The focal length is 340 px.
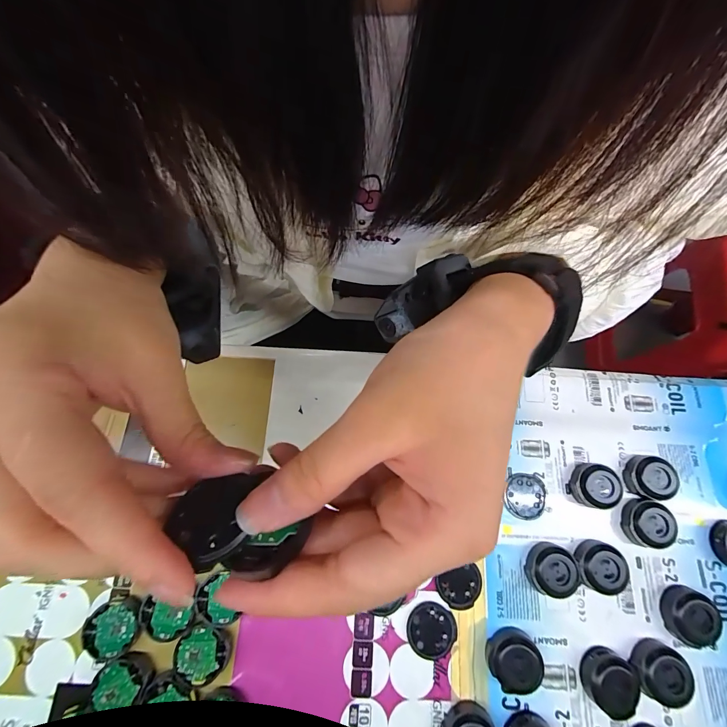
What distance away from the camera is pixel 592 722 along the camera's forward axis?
0.201m

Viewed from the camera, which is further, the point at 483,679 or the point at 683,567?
the point at 683,567

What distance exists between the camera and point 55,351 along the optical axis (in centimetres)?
8.7

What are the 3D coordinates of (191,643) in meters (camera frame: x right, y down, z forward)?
(-0.102, 0.166, 0.200)

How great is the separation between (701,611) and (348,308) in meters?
0.317

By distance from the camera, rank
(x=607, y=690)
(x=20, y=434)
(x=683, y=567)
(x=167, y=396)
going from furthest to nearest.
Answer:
(x=683, y=567) > (x=607, y=690) > (x=167, y=396) > (x=20, y=434)

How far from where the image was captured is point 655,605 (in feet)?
0.723

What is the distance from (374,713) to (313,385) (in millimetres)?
203

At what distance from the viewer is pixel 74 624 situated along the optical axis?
21.0 centimetres

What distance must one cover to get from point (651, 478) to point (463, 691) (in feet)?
0.600

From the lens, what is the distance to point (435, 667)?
0.682 ft

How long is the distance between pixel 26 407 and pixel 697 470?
0.367m

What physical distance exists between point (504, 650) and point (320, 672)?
0.369ft

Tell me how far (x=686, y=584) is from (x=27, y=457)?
0.349 metres

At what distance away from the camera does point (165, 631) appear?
20.1cm

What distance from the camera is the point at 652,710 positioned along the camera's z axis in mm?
205

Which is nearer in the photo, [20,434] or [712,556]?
[20,434]

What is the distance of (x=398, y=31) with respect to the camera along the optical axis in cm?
11.6

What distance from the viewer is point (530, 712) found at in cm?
20.0

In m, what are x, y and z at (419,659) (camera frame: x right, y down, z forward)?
(0.034, 0.181, 0.207)

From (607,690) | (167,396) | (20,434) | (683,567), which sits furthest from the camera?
(683,567)

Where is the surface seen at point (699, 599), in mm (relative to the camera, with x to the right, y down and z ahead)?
(209, 147, 211)

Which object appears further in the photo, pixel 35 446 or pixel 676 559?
pixel 676 559
